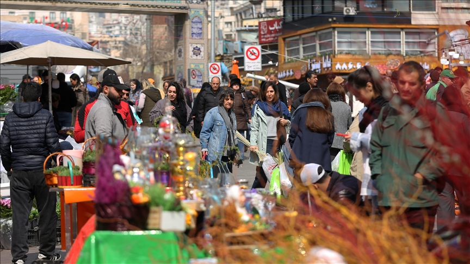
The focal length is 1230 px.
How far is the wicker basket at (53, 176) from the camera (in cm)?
1025.8
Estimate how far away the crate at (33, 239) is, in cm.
1505.5
